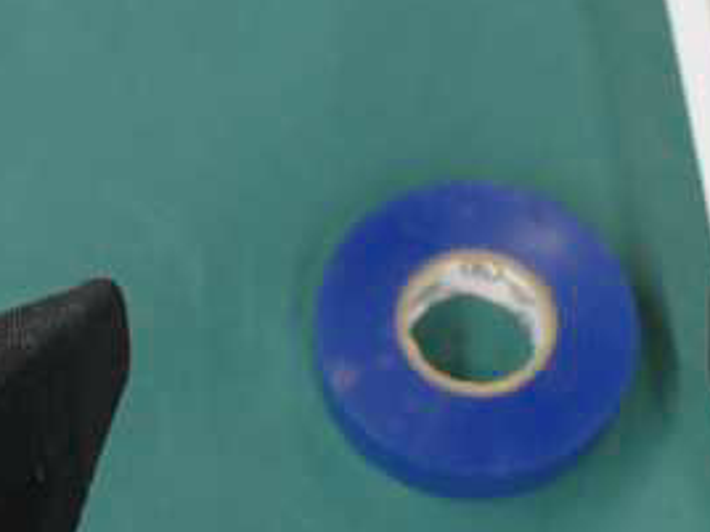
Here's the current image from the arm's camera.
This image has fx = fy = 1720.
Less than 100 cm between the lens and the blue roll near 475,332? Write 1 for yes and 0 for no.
1
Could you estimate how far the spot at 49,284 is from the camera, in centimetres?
roughly 40.9 cm
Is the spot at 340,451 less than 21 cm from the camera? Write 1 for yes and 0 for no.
0
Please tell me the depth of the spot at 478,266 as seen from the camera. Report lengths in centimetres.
roughly 40.1 cm
